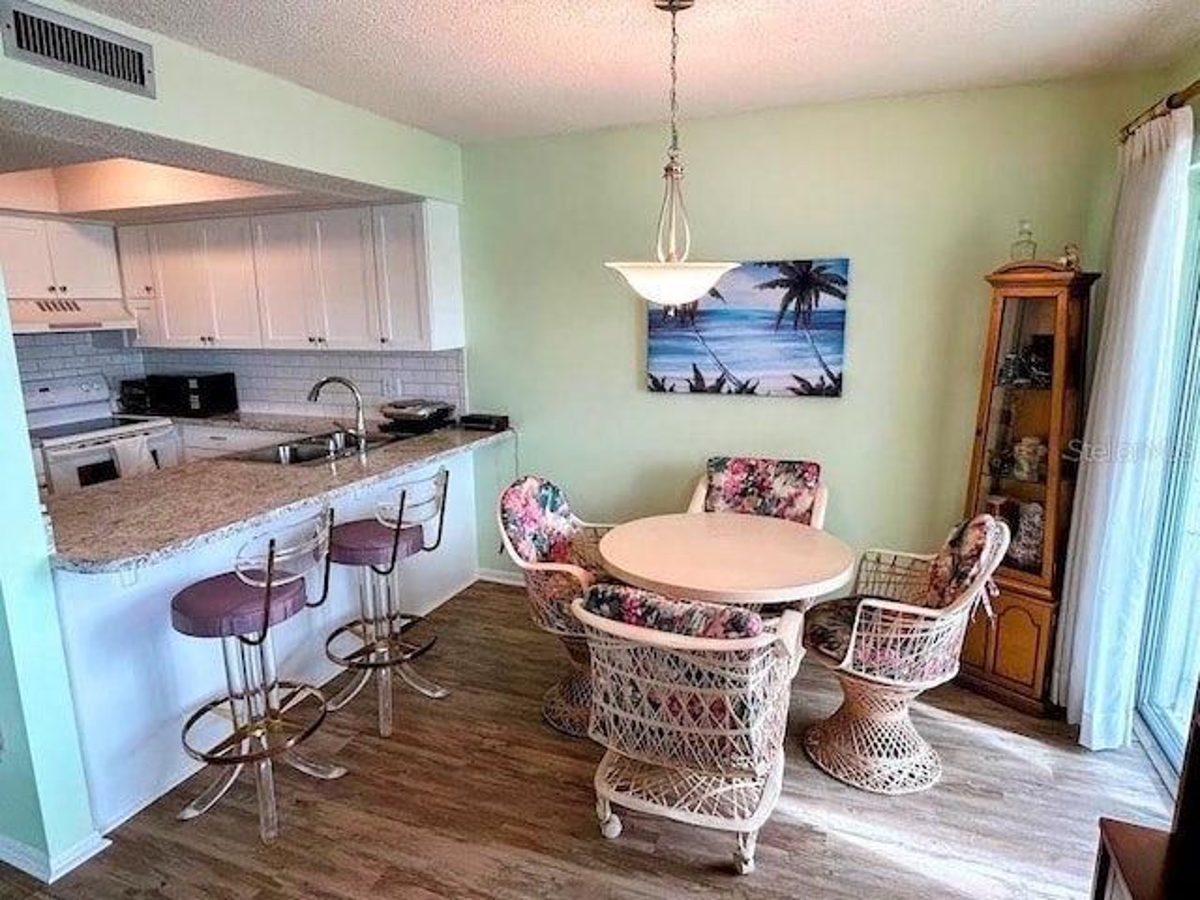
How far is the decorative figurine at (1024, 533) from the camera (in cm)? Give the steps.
Opposite edges: (1037, 502), (1021, 570)
True size ≈ 29.5 cm
Size in pixels = √((1037 − 1021)² + (570 − 502)²) = 70 px
Focal length ≈ 710 px
Depth = focal length × true size ÷ size in pixels = 710 × 29.5 ÷ 70 = 299.2 cm
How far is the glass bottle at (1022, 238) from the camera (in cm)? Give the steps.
Opposite edges: (1023, 219), (1023, 261)
True size ≈ 17.8 cm
Size in pixels = 261 − 219 = 42 px
Depth = focal length × true size ÷ size in pixels = 710 × 17.8 ÷ 42 = 300.9 cm
